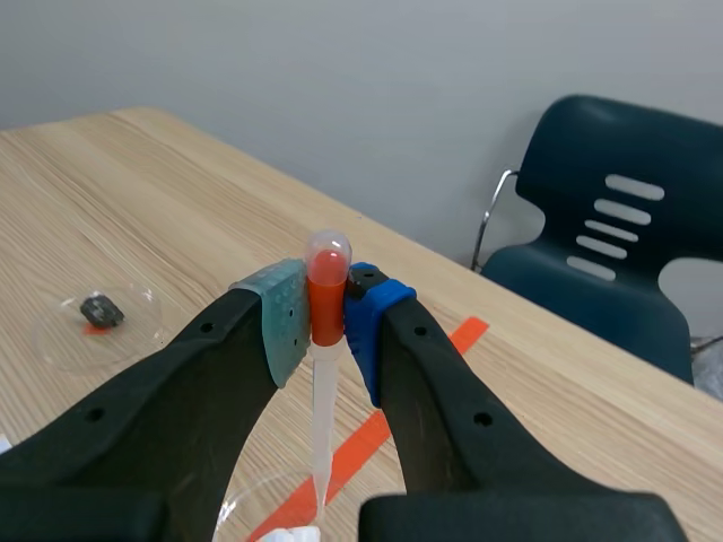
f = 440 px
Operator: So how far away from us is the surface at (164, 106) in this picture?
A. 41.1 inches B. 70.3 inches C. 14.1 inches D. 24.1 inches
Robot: A
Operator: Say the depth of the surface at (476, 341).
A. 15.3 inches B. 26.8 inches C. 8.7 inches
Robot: A
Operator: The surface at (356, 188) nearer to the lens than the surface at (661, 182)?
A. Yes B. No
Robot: B
